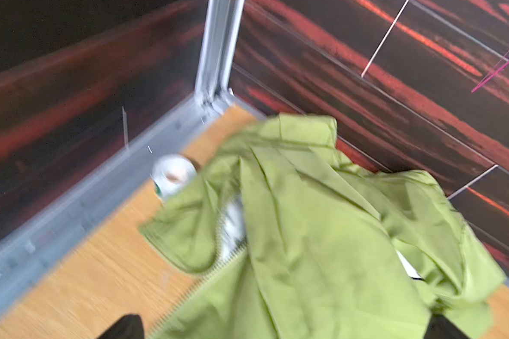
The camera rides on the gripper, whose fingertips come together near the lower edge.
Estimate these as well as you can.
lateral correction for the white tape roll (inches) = 5.4 to the left
